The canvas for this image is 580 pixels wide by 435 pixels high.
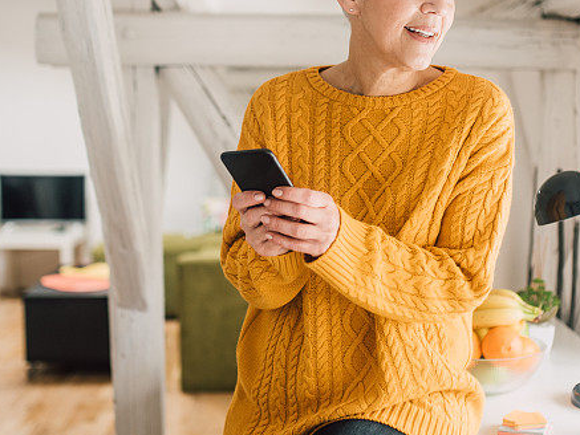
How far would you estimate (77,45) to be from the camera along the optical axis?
191 centimetres

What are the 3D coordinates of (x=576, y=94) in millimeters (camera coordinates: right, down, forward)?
(896, -384, 2461)

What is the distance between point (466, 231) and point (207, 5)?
12.6 feet

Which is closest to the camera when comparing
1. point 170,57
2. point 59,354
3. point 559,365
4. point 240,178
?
point 240,178

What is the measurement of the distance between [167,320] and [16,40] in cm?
274

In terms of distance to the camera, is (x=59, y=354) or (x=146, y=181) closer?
(x=146, y=181)

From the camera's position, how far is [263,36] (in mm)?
2418

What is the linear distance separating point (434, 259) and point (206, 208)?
615 cm

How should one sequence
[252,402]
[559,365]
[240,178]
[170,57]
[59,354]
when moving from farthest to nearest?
[59,354] > [170,57] > [559,365] > [252,402] > [240,178]

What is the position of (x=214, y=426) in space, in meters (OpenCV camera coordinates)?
(-0.34, 0.94, 3.71)

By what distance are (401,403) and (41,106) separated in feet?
20.5

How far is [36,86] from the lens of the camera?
22.6ft

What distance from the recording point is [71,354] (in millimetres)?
4498

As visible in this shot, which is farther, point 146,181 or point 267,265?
point 146,181

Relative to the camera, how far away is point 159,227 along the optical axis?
2459 millimetres

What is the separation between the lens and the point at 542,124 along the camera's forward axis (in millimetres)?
2562

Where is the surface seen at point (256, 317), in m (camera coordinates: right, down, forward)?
(-0.05, 0.17, 1.36)

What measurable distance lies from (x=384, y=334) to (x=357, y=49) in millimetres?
471

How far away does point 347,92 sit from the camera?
135 centimetres

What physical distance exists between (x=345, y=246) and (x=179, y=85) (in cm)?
148

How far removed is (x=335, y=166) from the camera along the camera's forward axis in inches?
51.0

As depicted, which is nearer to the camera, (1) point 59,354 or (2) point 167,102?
(2) point 167,102

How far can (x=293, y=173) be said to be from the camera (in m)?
1.31
